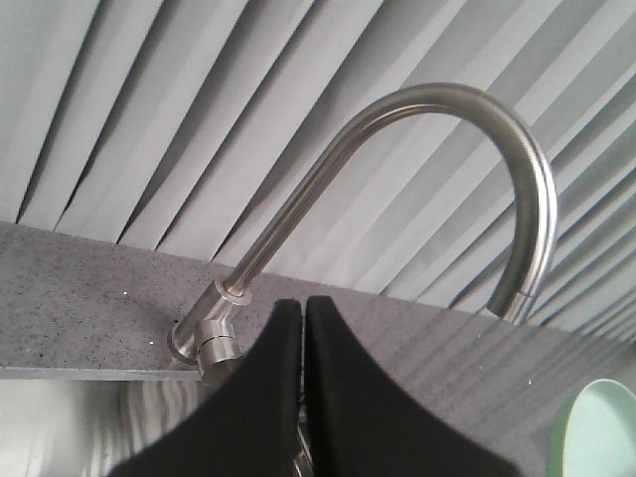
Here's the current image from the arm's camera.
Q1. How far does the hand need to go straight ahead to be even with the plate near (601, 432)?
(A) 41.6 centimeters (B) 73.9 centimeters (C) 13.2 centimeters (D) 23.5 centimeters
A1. (D)

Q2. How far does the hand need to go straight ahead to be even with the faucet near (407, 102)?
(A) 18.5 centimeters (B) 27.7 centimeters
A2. (B)

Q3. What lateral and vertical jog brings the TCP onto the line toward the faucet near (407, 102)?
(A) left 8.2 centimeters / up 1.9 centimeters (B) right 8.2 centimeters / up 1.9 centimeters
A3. (B)

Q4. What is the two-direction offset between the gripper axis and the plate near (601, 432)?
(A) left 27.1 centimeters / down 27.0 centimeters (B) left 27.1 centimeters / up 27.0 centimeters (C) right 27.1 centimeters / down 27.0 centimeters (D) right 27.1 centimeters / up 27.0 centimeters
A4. (C)

